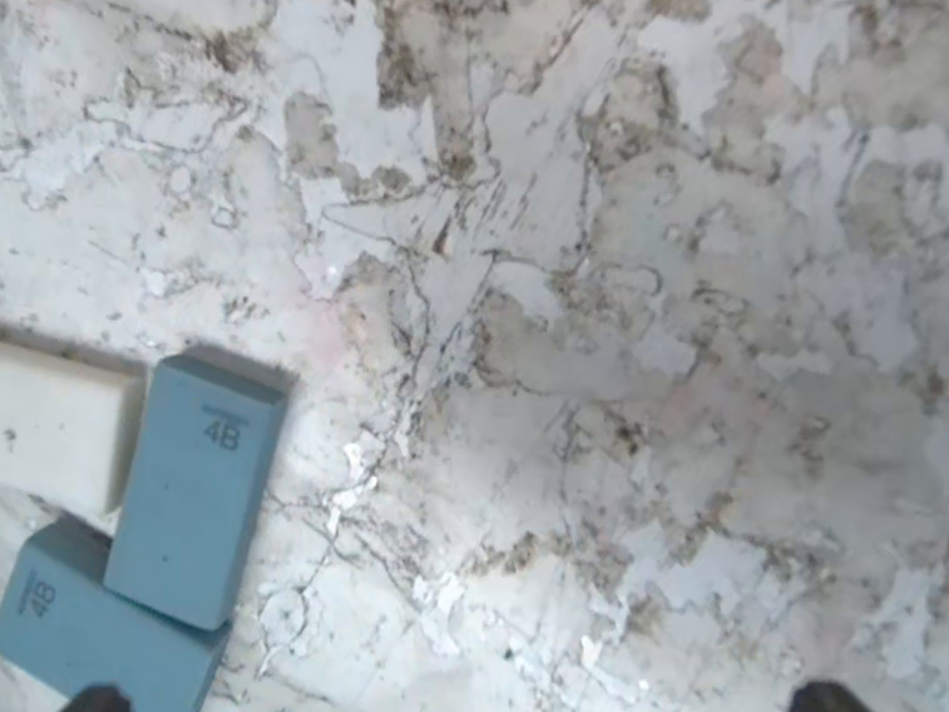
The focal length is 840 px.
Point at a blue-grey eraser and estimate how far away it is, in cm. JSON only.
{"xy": [75, 634], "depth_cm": 16.8}
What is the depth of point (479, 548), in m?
0.162
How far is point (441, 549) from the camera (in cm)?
16.3
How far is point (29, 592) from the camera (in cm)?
16.9
